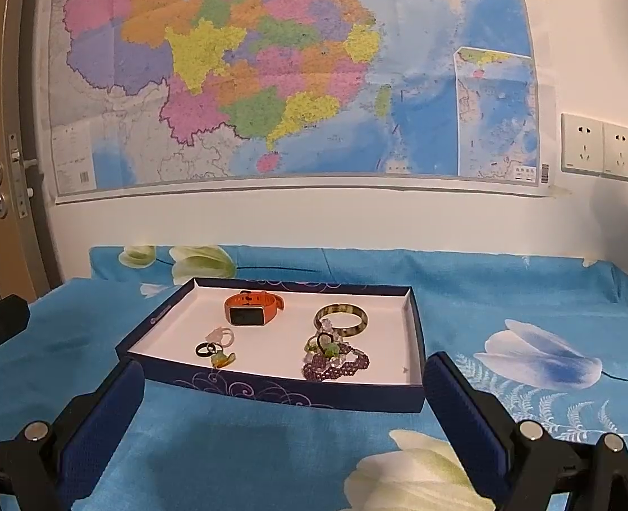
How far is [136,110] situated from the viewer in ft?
1.650

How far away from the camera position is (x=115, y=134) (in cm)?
52.3

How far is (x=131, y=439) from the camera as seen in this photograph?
0.225 metres

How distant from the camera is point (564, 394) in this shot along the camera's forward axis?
24.5 centimetres

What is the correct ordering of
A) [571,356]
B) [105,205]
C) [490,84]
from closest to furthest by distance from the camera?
1. [571,356]
2. [490,84]
3. [105,205]

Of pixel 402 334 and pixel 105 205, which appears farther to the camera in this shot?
pixel 105 205

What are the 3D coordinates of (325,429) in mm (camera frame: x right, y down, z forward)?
(11, 138, 251)

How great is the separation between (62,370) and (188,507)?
0.771 feet

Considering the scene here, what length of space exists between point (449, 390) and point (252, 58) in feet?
1.643

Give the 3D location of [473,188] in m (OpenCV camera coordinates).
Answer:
(0.234, -0.097, 0.458)

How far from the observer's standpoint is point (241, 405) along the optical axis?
0.906 feet

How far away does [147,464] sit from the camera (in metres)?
0.204

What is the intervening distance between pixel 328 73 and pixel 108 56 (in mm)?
411

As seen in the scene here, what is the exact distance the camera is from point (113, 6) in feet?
1.425

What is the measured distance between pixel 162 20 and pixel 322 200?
41.3 cm

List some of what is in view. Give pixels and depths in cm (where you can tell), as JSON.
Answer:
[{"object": "orange watch", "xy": [252, 310], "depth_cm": 39.3}, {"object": "yellow-green charm", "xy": [223, 359], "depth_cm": 33.2}, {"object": "green bangle", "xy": [341, 318]}]

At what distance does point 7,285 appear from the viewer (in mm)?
525
